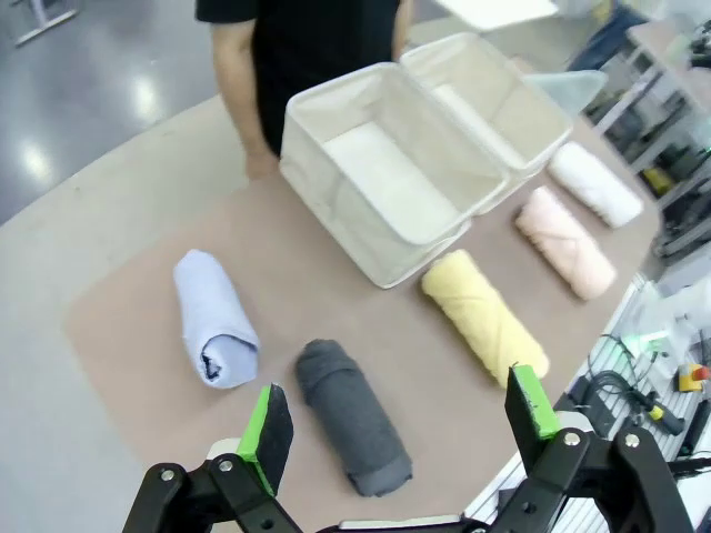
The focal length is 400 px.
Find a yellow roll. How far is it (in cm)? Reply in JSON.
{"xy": [464, 294], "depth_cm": 53.7}
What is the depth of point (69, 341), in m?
0.469
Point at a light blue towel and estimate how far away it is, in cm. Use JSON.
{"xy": [220, 339], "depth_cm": 36.4}
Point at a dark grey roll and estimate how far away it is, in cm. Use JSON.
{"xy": [337, 391], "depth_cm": 45.8}
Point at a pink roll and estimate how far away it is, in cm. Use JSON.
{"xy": [544, 221], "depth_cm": 63.7}
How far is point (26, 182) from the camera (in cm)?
141.5
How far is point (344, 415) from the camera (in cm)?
45.1
